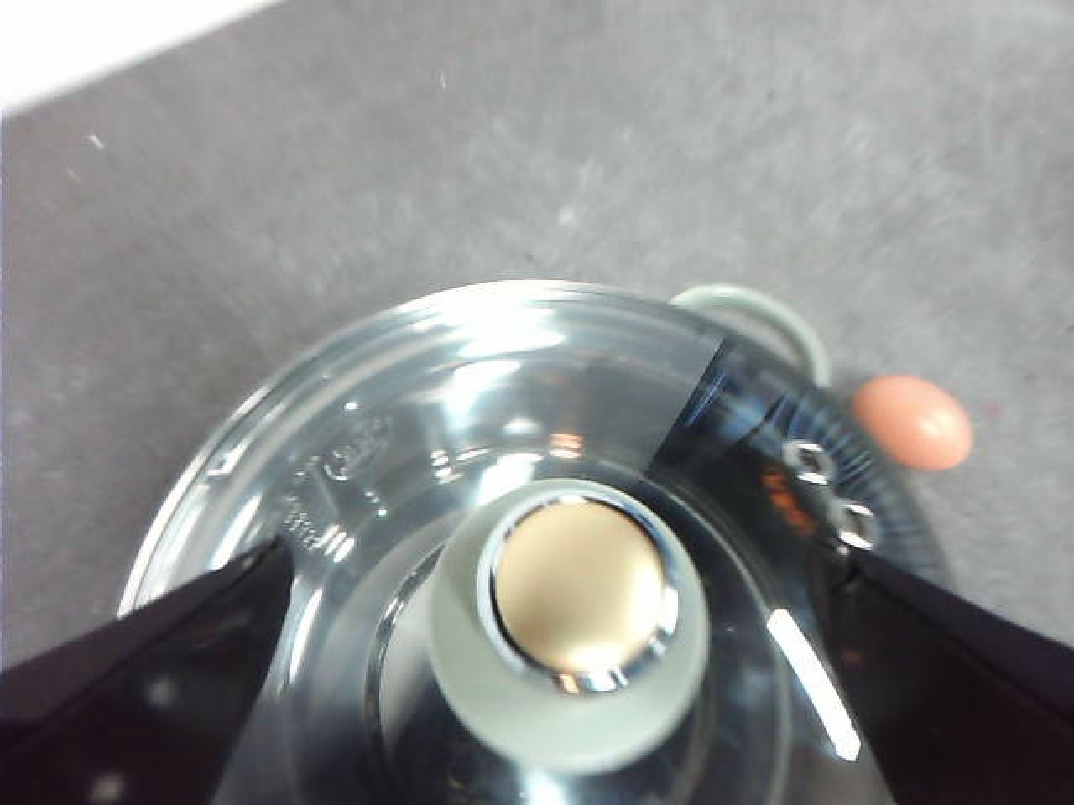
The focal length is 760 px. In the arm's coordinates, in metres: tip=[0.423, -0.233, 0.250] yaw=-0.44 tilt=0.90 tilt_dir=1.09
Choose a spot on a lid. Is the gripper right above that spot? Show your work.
Lid: pixel (422, 436)
Where the gripper would land: (541, 621)
Error right in the image ≈ -0.042 m
Error up in the image ≈ 0.091 m
Image right, in the arm's axes = (cos(yaw), sin(yaw)) = (cos(-0.44), sin(-0.44)) = (0.905, -0.426)
Image up, in the arm's axes = (-sin(yaw), cos(yaw)) = (0.426, 0.905)
Move = error right × image right + error up × image up = -0.042 × (0.905, -0.426) + 0.091 × (0.426, 0.905) = (0.001, 0.100) m
Goal = tip + move = (0.423, -0.233) + (0.001, 0.100) = (0.424, -0.133) m
Distance to move = √(0.001² + 0.100²) = 0.100 m
Lined up (within 0.02 m)? 0.100 ≥ 0.02, so no
